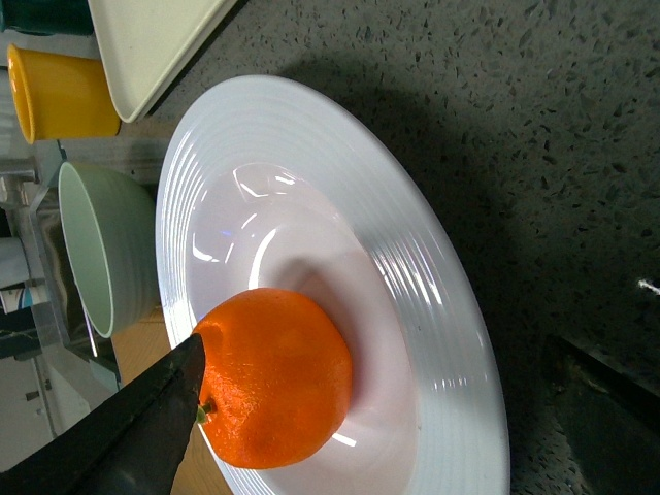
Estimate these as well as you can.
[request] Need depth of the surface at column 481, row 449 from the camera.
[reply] 104 mm.
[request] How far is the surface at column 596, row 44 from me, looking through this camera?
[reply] 93 mm.
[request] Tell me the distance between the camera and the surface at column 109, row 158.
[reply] 410 mm.
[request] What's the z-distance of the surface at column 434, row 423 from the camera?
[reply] 116 mm.
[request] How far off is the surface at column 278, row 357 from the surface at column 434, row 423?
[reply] 59 mm.
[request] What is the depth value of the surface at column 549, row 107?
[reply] 103 mm.
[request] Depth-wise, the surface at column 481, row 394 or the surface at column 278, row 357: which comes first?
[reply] The surface at column 481, row 394.
